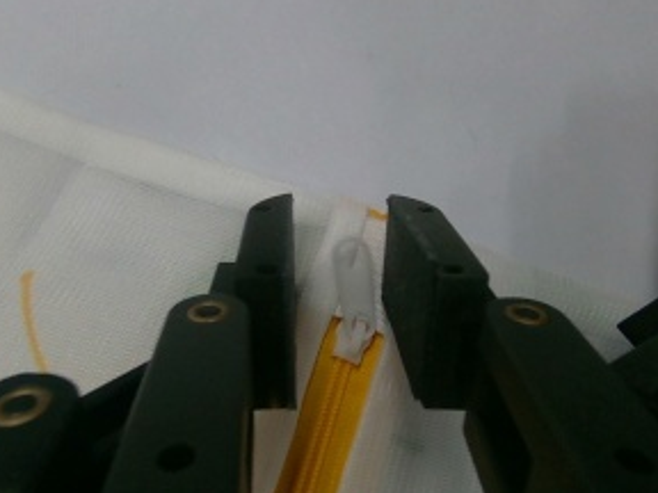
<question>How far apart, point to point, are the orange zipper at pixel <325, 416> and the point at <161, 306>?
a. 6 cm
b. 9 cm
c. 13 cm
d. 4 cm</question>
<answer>d</answer>
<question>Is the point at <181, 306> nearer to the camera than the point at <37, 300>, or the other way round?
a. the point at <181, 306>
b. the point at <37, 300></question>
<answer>a</answer>
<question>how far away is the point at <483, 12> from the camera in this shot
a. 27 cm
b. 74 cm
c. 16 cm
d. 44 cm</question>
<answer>c</answer>
